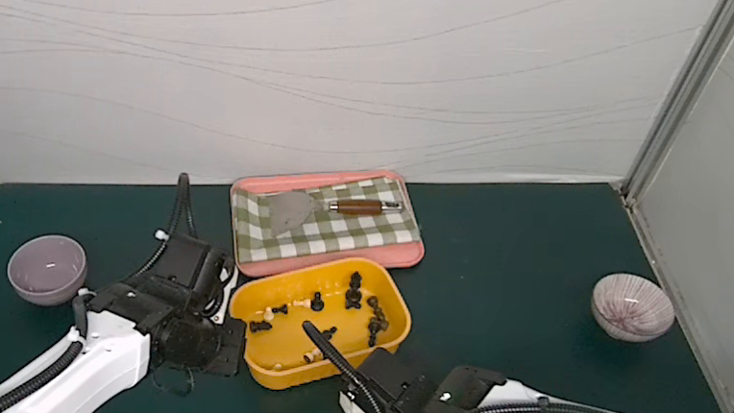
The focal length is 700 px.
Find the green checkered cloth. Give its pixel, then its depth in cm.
(320, 232), 116.9 cm
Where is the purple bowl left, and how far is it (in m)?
(49, 269), 1.078 m
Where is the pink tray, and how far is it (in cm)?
(279, 224), 117.6 cm
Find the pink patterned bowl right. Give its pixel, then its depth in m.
(626, 306), 1.060 m
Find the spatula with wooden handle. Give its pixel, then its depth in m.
(287, 209), 1.192 m
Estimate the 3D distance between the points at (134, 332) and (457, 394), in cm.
29.3
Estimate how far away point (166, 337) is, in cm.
63.5
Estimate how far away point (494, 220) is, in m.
1.209
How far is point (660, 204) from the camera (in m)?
1.223
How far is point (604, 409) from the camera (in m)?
0.544
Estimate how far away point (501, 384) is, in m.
0.616
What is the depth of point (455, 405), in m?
0.623
